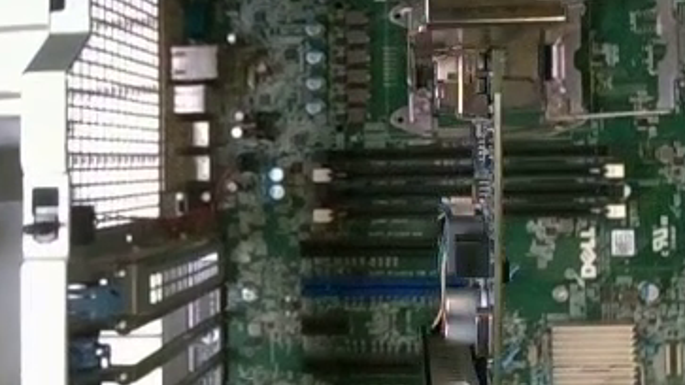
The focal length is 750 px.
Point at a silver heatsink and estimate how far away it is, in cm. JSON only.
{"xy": [597, 365], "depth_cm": 37.7}
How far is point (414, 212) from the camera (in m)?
0.392
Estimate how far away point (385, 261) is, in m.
0.393
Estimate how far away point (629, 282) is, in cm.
38.2
